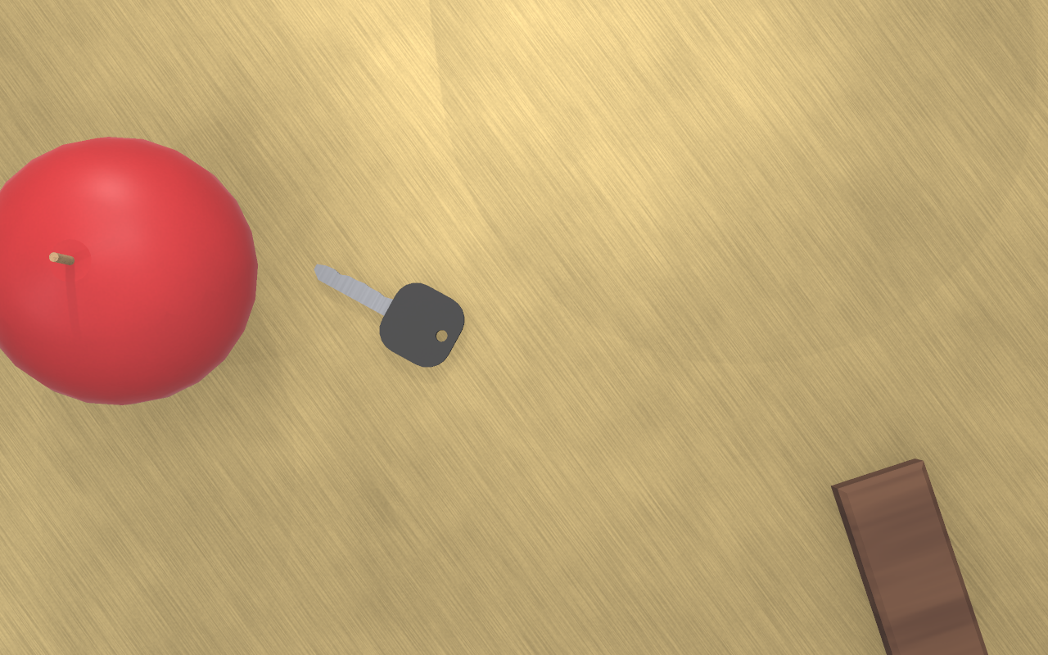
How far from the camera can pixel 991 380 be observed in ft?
1.214

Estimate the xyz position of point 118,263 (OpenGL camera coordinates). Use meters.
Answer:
(-0.111, 0.018, -0.297)

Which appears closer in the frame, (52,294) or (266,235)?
(52,294)

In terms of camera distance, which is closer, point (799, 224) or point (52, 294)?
point (52, 294)

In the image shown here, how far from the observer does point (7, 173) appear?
373 mm

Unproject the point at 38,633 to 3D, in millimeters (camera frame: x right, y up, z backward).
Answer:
(-165, -104, -368)

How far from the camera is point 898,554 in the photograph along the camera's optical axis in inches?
14.03

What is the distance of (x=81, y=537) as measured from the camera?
1.210 feet

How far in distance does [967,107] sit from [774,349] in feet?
0.350

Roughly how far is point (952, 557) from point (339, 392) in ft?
0.693

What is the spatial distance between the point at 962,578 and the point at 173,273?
267mm

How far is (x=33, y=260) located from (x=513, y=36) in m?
0.172

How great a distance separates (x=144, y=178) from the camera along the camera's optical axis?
30.7 centimetres

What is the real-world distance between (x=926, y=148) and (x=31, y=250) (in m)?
0.286

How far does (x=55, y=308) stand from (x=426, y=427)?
0.413ft

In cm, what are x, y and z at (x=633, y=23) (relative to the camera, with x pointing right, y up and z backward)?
(3.8, 10.5, -37.4)

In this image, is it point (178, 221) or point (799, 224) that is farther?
point (799, 224)

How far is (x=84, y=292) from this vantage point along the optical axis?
0.297 metres

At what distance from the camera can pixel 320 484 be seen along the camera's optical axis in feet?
1.211

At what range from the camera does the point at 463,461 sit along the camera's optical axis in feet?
1.212

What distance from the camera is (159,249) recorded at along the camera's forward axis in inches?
11.87
